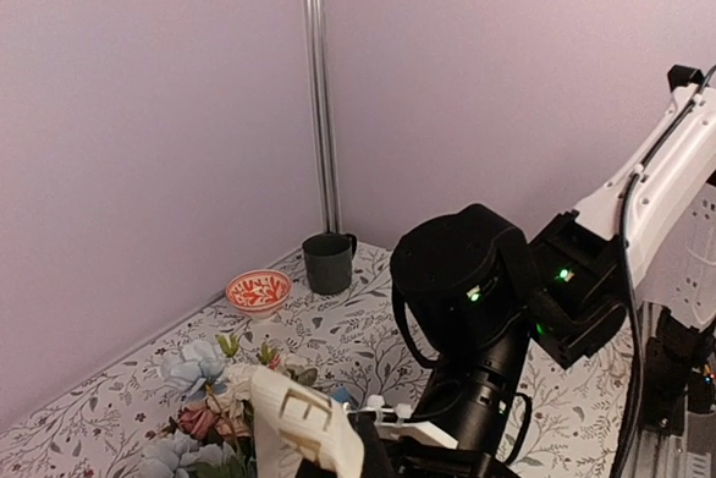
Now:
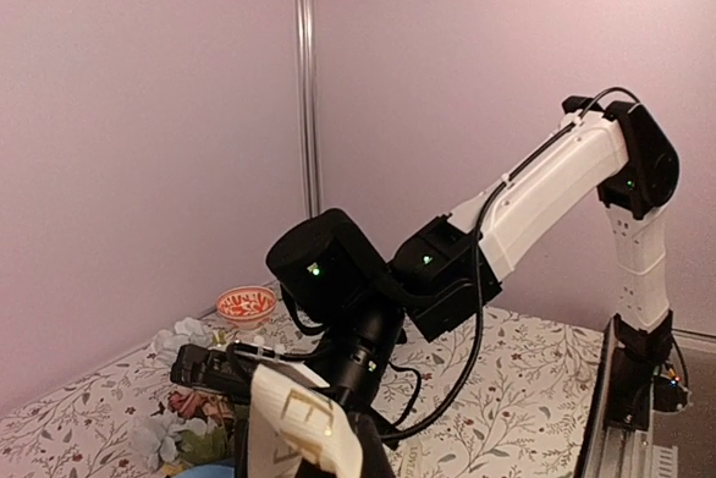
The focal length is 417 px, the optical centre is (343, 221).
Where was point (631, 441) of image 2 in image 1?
[665, 447]
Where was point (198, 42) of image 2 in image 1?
[193, 5]
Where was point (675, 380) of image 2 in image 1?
[709, 377]
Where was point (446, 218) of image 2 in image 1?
moved
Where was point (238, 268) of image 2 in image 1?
[249, 247]
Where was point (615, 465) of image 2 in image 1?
[649, 473]
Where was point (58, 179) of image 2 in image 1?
[44, 172]
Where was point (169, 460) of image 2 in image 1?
out of view
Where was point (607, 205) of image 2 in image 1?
moved
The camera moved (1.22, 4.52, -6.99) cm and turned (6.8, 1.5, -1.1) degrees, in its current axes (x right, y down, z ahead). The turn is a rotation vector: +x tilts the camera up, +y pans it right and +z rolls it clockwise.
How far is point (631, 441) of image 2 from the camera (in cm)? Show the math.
Match in image 1: (665, 447)
Lens distortion: too large to triangulate
Estimated depth ≈ 41.0 cm
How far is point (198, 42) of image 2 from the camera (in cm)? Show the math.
Match in image 1: (193, 5)
Lens distortion: too large to triangulate
Estimated depth ≈ 72.3 cm
